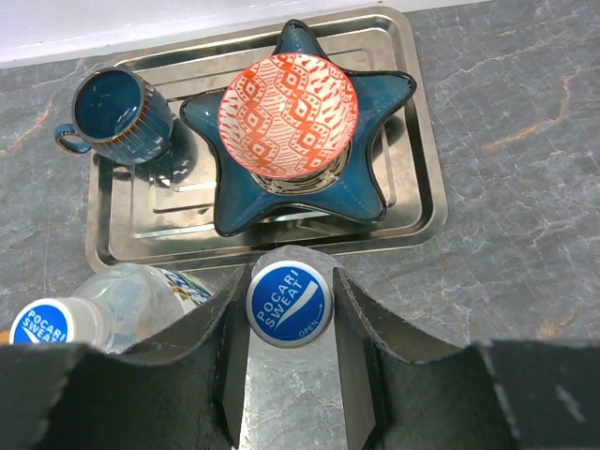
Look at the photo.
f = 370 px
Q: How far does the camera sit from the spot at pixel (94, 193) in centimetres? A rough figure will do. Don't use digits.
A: thirty-eight centimetres
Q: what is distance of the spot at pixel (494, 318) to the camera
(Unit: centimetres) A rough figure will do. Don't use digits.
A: thirty centimetres
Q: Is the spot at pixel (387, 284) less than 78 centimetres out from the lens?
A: yes
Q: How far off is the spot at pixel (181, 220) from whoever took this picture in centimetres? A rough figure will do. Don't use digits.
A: thirty-seven centimetres
